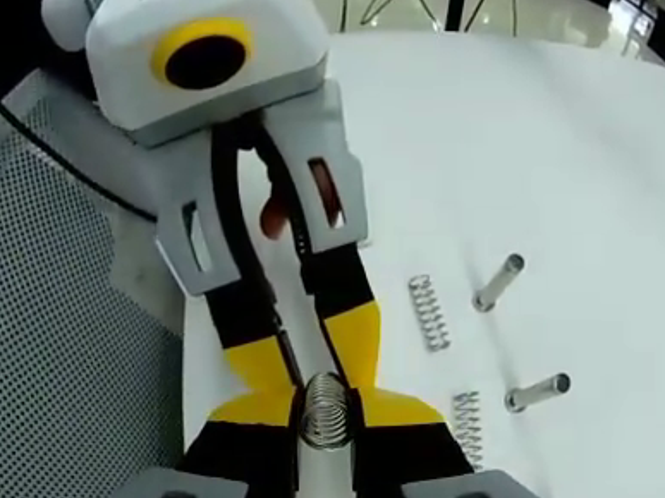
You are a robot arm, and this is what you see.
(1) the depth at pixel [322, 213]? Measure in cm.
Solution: 13.2 cm
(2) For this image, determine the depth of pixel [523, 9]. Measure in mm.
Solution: 2433 mm
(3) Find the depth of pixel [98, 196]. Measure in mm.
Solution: 213 mm
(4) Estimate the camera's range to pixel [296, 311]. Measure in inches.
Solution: 9.5 in
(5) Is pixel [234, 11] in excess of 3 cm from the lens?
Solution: yes
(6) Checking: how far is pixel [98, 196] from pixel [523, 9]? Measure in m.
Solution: 3.612 m
